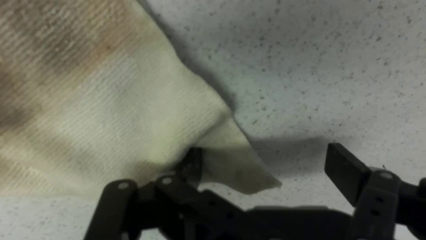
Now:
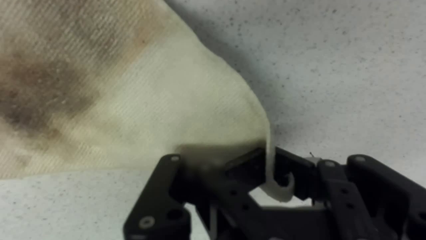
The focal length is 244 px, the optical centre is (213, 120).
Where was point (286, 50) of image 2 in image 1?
[319, 79]
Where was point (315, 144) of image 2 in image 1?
hidden
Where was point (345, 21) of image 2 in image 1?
[390, 52]
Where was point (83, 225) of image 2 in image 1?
out of view
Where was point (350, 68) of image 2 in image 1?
[386, 104]
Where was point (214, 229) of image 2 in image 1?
on the gripper
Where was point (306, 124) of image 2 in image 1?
hidden
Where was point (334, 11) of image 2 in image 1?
[380, 40]
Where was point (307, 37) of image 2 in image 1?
[345, 67]
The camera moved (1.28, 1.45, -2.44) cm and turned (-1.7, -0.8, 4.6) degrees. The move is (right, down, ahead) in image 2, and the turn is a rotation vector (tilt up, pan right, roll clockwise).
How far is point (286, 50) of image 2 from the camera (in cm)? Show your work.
Same point in image 1: (319, 79)
Lens distortion: small
Without the rotation = (319, 79) rotated by (1.7, 0.8, -4.6) degrees = (320, 63)
Shift in x = 320 − 286 = 34 px
Pixels from centre = 320 − 213 = 107 px
Depth = (focal length × move right − pixels from centre × move ahead) ÷ shift = (244 × 1.28 − 107 × (-2.44)) ÷ 34 = (312.32 − (-261.08)) ÷ 34 = 573.4 ÷ 34 = 16.9 cm
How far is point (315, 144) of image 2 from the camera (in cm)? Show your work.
Same point in image 1: hidden, so can't triangulate
Depth by eye ≈ 23.1 cm
